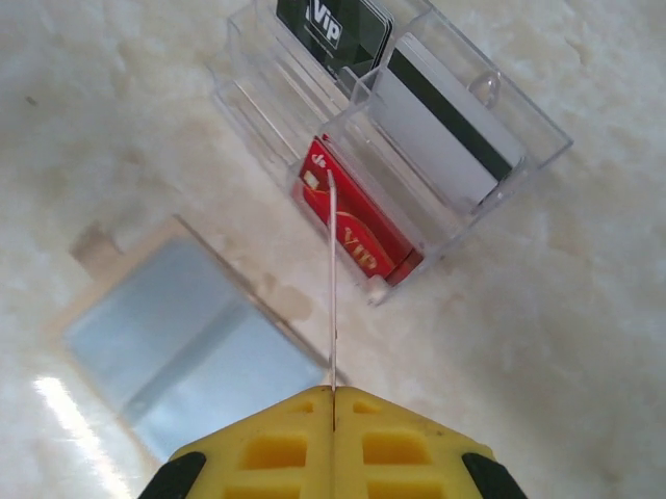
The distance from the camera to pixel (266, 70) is 309 mm.
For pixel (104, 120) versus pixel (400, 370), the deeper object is pixel (104, 120).
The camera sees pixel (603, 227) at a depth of 283 mm.
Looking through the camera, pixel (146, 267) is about 259 mm away.
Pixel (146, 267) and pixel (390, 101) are 180 mm apart.
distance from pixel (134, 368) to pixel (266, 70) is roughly 228 mm
